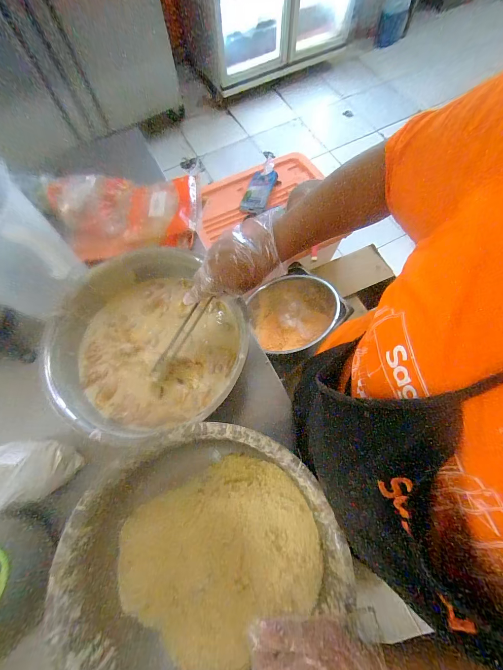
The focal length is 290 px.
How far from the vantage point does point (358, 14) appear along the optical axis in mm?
1904

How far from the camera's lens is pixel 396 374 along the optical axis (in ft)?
0.750

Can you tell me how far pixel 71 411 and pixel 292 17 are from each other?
7.984ft

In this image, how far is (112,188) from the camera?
0.702 metres

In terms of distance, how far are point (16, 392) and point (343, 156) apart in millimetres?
1963

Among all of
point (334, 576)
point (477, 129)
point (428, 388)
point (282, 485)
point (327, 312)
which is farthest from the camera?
point (327, 312)

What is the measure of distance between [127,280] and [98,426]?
288mm

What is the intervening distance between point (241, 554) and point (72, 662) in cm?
24.2

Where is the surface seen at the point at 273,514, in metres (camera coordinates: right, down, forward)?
(0.036, 0.296, 0.471)

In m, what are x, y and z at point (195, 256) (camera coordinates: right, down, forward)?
(-0.105, -0.149, 0.541)

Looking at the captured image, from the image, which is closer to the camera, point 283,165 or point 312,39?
point 283,165

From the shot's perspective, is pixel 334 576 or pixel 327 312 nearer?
pixel 334 576

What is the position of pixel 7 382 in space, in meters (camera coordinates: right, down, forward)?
(-0.621, 0.121, 0.727)

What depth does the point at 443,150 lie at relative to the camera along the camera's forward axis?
308mm

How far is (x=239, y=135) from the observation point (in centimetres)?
187.5

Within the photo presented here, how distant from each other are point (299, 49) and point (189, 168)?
1.074m

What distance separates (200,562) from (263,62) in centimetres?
249.1

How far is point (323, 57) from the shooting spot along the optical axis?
1.991 metres

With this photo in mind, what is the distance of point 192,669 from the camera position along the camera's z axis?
1.329 feet

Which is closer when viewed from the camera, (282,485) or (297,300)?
(282,485)

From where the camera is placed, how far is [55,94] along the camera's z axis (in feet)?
4.671

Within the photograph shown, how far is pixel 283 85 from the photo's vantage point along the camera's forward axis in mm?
1920

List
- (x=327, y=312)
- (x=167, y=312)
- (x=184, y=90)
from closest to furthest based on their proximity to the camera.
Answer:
(x=167, y=312)
(x=327, y=312)
(x=184, y=90)
